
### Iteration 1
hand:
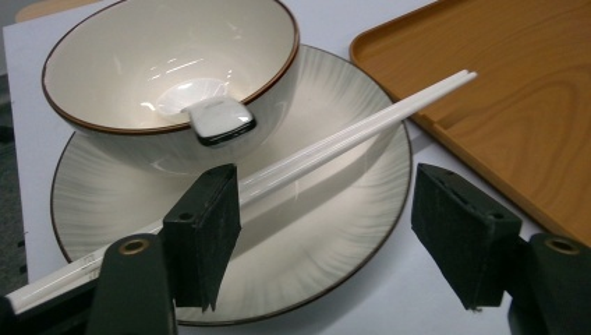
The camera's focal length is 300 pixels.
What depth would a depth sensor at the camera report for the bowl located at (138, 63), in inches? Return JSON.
{"estimate_in": 6.6}

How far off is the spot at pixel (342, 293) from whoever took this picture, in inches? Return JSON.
{"estimate_in": 5.5}

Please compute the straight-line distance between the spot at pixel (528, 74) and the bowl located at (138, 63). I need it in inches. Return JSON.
{"estimate_in": 10.4}


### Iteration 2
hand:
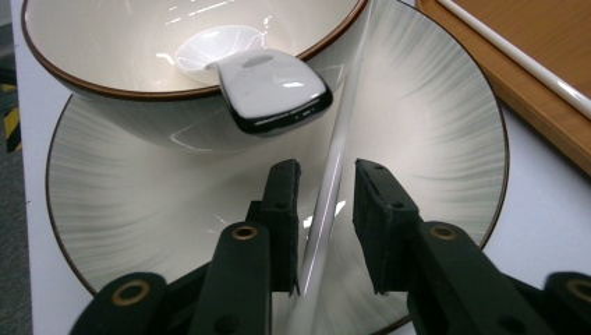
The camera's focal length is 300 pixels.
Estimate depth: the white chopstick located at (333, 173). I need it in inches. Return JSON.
{"estimate_in": 3.5}

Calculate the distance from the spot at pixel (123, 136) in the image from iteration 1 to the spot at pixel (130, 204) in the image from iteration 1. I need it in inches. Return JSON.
{"estimate_in": 2.7}

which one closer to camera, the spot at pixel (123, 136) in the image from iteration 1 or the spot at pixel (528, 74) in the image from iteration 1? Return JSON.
{"estimate": "spot at pixel (123, 136) in the image from iteration 1"}


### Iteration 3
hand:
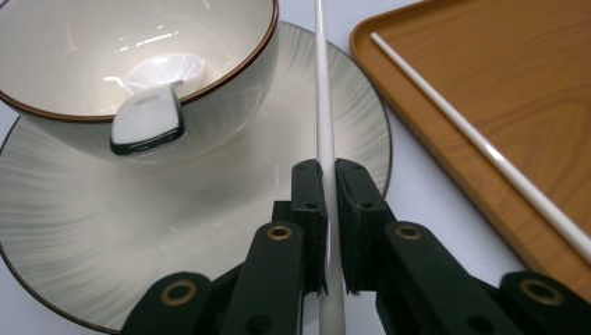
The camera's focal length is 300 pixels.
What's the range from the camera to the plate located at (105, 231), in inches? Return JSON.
{"estimate_in": 5.5}

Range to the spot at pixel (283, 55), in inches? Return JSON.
{"estimate_in": 7.4}

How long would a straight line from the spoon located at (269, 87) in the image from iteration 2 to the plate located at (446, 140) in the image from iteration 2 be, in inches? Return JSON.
{"estimate_in": 4.1}

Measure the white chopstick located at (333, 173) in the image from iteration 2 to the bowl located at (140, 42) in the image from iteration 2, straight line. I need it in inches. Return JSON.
{"estimate_in": 4.0}

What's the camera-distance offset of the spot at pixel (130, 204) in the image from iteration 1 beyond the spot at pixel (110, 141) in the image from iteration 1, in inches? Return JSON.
{"estimate_in": 2.0}

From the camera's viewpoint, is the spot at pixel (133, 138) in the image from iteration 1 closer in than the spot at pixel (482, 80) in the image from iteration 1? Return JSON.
{"estimate": true}

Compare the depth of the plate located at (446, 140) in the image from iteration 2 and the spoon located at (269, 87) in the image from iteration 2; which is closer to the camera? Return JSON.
{"estimate": "spoon"}

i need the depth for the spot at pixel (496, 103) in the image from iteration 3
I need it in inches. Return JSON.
{"estimate_in": 7.4}

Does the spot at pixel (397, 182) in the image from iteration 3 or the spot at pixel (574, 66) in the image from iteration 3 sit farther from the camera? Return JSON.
{"estimate": "spot at pixel (574, 66) in the image from iteration 3"}

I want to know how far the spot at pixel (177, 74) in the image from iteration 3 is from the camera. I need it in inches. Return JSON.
{"estimate_in": 6.5}

